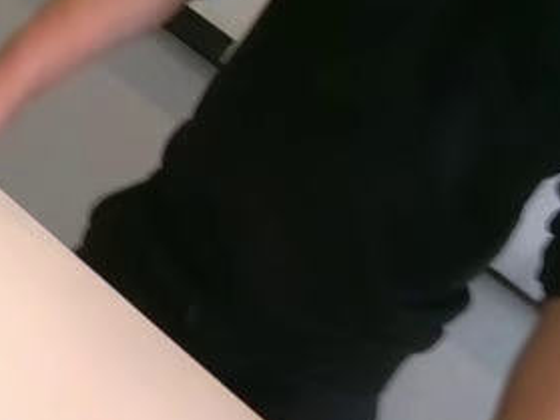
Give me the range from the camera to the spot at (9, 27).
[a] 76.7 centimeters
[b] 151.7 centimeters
[b] 151.7 centimeters
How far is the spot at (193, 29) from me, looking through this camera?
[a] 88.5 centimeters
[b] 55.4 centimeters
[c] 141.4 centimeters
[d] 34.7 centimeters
[c] 141.4 centimeters
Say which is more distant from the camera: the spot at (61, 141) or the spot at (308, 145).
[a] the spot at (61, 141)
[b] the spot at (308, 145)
[a] the spot at (61, 141)
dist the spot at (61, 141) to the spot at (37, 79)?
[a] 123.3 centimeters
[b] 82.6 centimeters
[b] 82.6 centimeters
